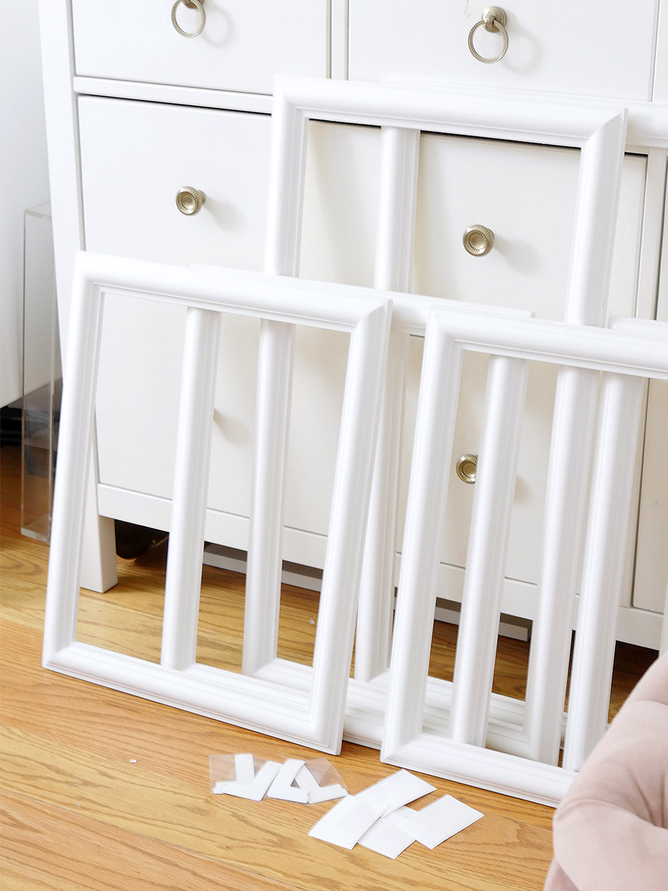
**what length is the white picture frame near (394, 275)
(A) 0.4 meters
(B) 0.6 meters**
B

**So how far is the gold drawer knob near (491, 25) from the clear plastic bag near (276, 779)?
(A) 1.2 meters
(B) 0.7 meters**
B

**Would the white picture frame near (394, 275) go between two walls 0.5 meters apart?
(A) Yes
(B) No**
A

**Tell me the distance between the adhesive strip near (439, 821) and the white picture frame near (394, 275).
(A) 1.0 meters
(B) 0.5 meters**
B

